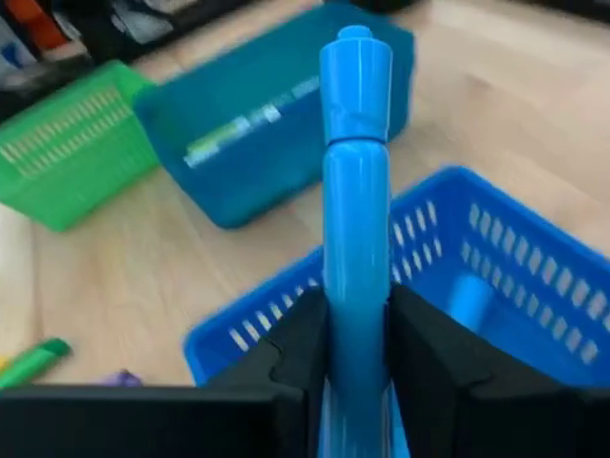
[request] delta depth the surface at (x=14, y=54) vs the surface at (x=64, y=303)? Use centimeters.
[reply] about 183.3 cm
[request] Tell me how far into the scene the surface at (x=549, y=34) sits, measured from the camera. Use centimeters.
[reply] about 34.8 cm
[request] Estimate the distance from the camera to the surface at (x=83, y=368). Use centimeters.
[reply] about 25.1 cm
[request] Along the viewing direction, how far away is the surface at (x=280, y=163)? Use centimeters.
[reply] about 26.8 cm
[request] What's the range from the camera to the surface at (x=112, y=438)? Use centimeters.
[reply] about 3.7 cm
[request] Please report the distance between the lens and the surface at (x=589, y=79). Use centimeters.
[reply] about 30.4 cm
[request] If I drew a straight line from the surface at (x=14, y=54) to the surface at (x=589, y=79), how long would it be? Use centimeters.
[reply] about 260.9 cm
